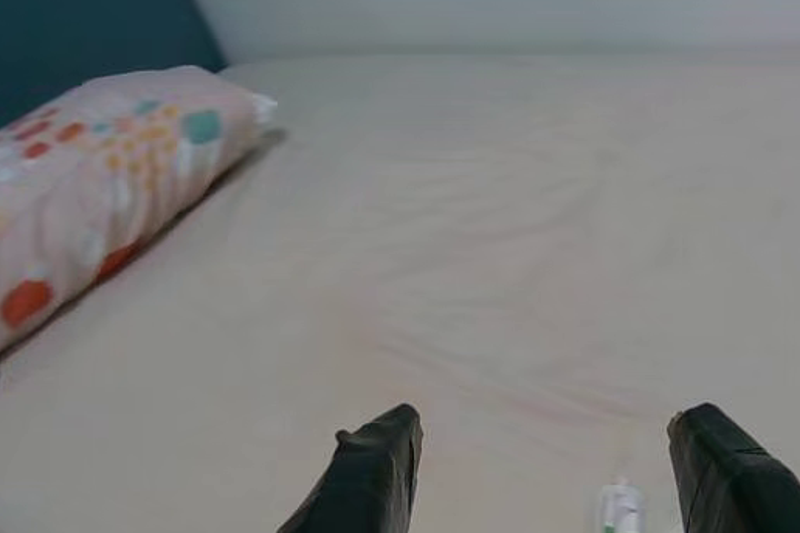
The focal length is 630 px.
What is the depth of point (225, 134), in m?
0.812
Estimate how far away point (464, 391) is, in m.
0.506
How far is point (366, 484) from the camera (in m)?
0.077
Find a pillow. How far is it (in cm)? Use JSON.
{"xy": [92, 171], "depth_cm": 72.3}
